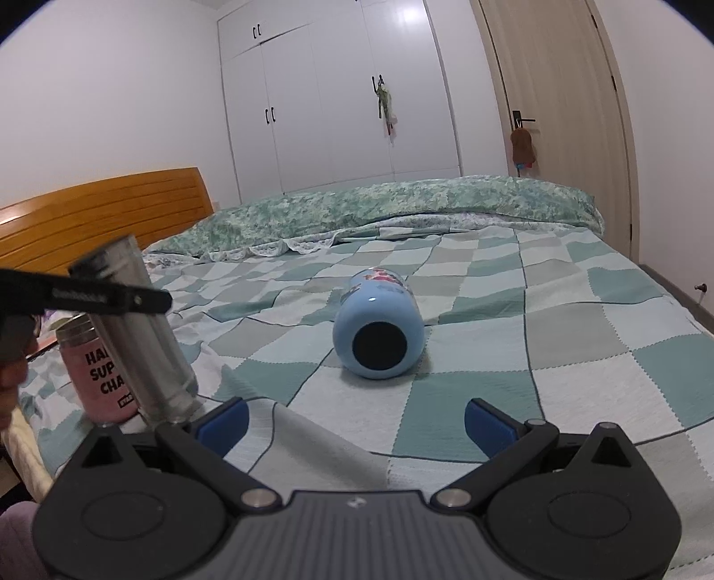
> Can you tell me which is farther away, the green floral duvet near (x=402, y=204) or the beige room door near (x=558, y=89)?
the beige room door
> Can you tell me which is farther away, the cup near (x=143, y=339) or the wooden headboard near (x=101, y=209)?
the wooden headboard
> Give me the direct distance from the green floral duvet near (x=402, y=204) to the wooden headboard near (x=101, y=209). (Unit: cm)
154 cm
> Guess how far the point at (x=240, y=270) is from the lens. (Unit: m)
0.90 m
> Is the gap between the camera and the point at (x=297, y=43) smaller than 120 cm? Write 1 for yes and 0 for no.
0
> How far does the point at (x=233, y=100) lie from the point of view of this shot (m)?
2.12 m
